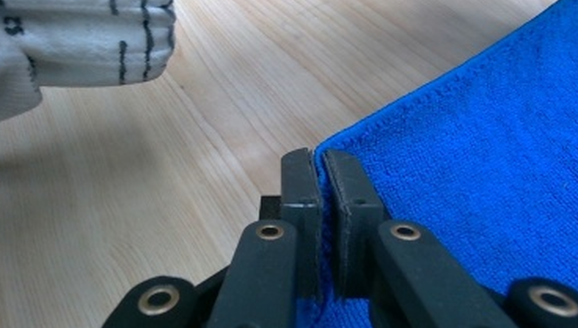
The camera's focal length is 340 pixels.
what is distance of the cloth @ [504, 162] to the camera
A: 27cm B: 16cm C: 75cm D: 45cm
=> B
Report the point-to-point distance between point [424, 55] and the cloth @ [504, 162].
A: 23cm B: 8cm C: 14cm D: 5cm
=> B
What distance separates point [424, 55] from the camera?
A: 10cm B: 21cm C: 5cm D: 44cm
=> B
